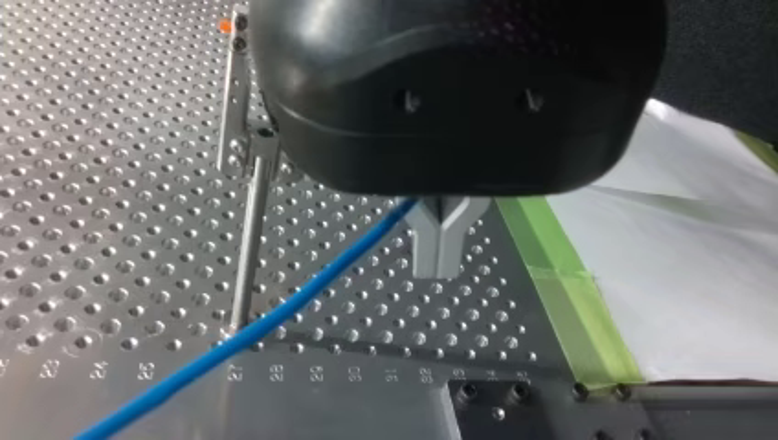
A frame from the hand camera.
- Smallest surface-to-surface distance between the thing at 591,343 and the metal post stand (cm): 19.3 cm
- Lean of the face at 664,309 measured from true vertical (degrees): 88°
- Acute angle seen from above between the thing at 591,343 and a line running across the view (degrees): 81°
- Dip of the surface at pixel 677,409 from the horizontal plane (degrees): 4°
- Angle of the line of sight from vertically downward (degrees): 52°
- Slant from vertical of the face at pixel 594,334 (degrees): 90°
